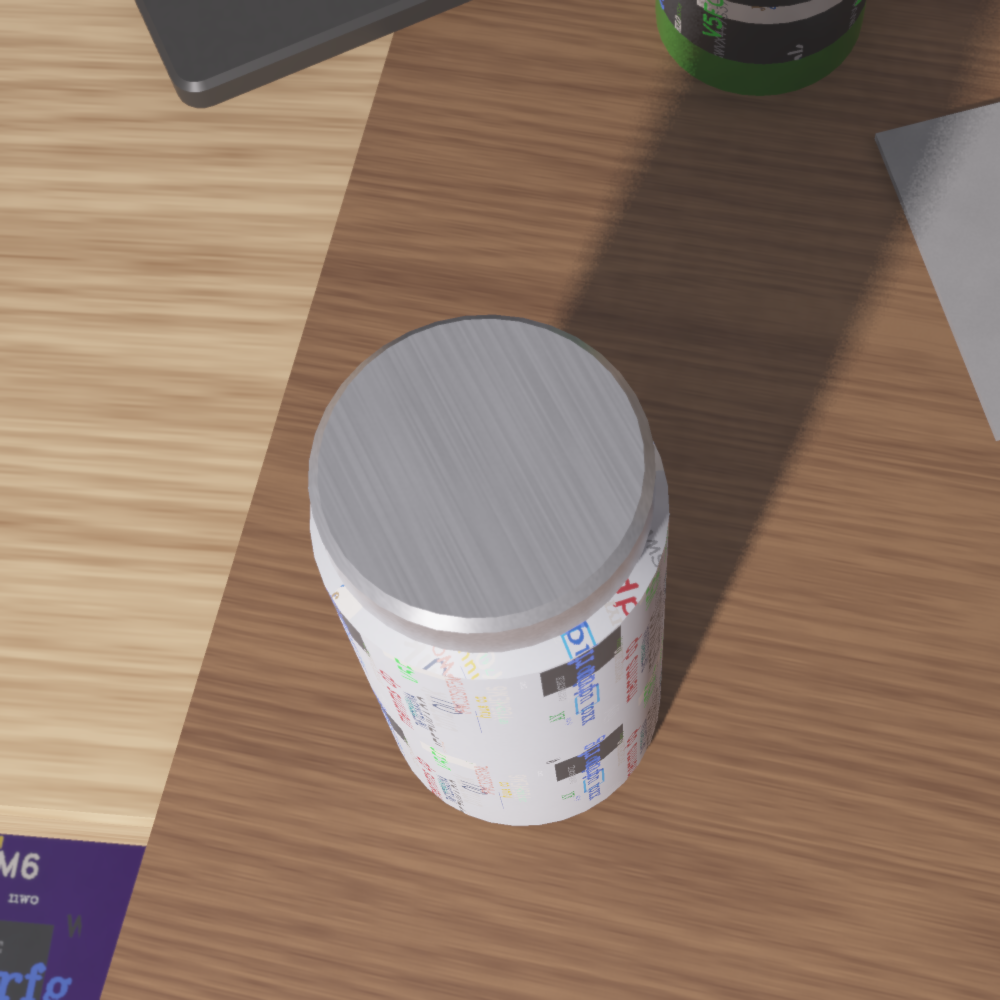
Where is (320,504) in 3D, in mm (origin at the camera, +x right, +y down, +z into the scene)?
(-32, 1, 315)

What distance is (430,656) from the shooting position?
1.054 feet

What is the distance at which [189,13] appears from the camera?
527 millimetres

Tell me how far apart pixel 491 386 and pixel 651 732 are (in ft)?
0.452

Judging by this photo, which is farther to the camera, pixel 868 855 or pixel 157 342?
pixel 157 342

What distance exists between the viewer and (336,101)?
1.723 ft

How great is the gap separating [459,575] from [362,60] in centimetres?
26.7

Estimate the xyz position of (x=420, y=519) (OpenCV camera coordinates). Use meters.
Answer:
(-0.014, 0.003, 0.312)

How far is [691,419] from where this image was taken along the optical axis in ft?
1.559

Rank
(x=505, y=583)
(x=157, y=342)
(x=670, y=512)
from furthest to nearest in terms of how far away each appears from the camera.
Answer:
1. (x=157, y=342)
2. (x=670, y=512)
3. (x=505, y=583)

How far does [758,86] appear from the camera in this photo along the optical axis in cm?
51.0

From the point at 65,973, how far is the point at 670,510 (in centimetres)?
93.1

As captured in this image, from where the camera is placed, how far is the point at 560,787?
401 mm

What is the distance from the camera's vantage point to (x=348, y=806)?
0.440 m

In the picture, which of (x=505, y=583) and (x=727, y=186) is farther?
(x=727, y=186)

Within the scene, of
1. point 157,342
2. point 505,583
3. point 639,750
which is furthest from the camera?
point 157,342

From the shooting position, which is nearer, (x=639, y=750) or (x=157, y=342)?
(x=639, y=750)

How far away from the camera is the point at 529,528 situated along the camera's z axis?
0.310m

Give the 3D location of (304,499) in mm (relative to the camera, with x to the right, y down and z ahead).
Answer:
(-52, 0, 474)

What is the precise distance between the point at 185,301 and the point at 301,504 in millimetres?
73

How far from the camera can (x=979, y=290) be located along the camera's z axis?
0.481 meters

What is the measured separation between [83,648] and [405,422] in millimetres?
178

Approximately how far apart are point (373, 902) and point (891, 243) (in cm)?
22.6
